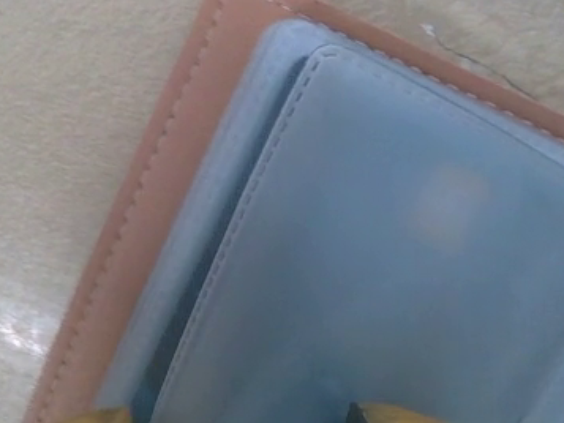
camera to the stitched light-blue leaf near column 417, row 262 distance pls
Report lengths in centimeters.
8.8 cm or so.
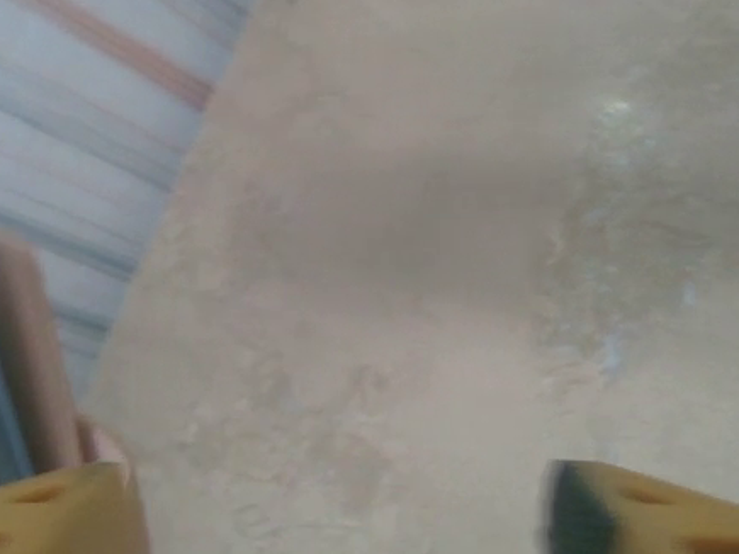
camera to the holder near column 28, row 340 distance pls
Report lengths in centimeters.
12.2 cm or so.
